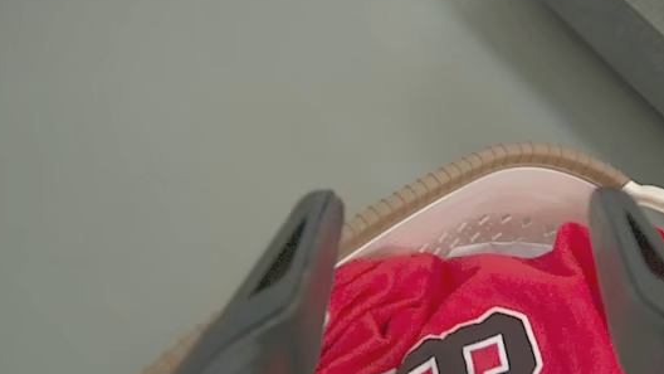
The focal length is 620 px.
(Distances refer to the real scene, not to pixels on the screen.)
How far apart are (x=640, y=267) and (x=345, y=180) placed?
363mm

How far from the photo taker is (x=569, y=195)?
29.4 centimetres

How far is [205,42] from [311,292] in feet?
1.409

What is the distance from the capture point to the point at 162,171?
1.416 feet

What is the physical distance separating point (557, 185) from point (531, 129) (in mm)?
211

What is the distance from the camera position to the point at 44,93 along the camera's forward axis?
1.475 ft

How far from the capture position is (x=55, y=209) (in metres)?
0.410

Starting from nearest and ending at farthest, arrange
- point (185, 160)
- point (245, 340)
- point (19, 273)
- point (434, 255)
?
point (245, 340) < point (434, 255) < point (19, 273) < point (185, 160)

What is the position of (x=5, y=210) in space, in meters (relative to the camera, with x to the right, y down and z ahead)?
(-0.193, 0.014, 0.406)

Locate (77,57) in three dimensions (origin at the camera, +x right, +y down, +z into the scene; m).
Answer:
(-0.178, -0.093, 0.468)

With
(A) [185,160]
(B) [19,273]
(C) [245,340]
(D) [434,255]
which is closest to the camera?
(C) [245,340]

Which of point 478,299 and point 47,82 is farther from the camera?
point 47,82

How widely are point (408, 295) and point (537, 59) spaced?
34.6 cm

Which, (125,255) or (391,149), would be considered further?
(391,149)

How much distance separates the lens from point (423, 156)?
462 mm

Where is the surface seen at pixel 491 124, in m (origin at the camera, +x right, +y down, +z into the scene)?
(0.130, -0.051, 0.488)

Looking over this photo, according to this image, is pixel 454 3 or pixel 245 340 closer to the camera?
pixel 245 340

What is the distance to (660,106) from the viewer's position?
47.0 centimetres

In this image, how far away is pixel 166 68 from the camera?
474 mm

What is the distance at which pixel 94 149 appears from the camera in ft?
1.421

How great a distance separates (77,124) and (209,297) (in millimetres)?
153

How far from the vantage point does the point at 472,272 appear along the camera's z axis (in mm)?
276

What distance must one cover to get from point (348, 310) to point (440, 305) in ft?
0.156
